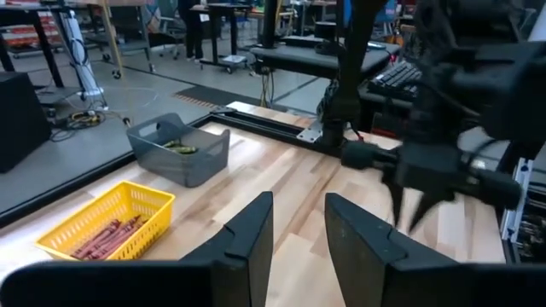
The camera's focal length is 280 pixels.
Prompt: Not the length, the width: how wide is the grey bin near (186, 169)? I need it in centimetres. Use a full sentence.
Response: In reality, the grey bin near (186, 169) is 21.2 cm wide.

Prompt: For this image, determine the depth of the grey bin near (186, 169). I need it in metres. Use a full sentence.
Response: The grey bin near (186, 169) has a depth from the camera of 0.528 m.

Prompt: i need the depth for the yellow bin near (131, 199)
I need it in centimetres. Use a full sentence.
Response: The estimated depth of the yellow bin near (131, 199) from the camera is 47.6 cm.

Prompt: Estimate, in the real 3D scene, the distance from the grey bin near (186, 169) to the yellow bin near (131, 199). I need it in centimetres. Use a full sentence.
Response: The Euclidean distance from the grey bin near (186, 169) to the yellow bin near (131, 199) measures 10.7 cm.

